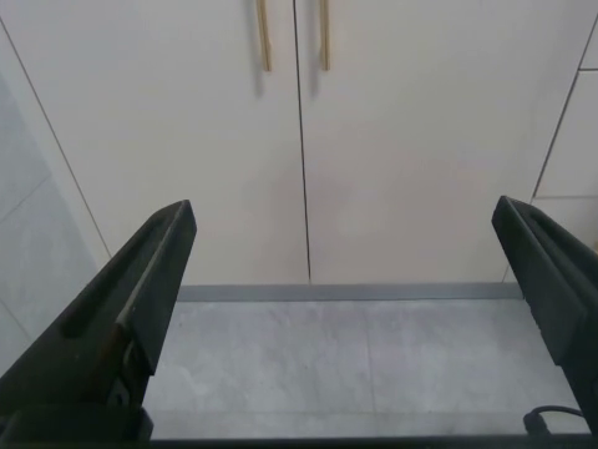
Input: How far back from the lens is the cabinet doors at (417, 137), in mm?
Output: 656 mm.
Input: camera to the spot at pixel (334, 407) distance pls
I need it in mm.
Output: 774 mm.
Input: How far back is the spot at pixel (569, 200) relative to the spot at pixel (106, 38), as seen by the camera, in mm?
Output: 161 mm.
